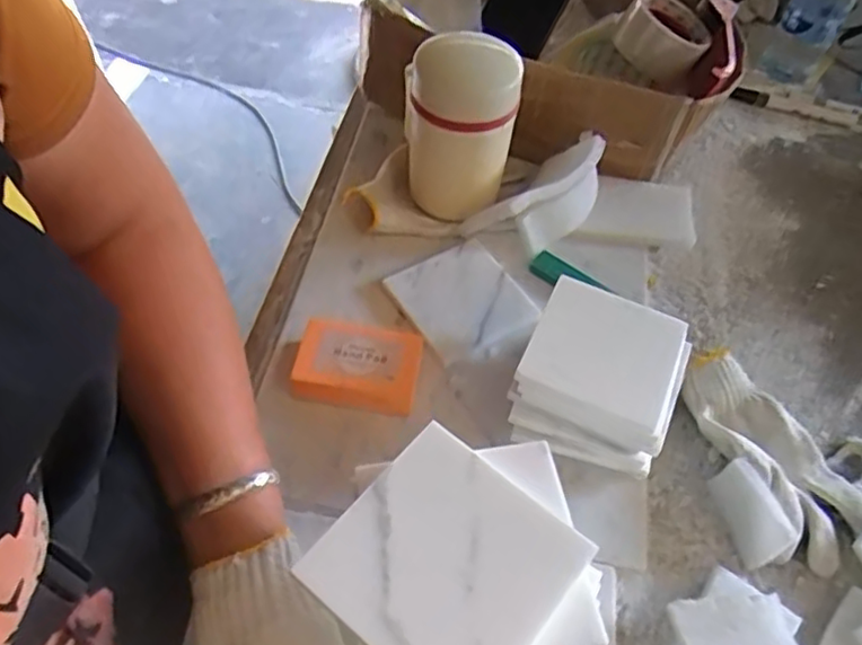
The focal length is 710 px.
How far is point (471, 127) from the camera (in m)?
0.601
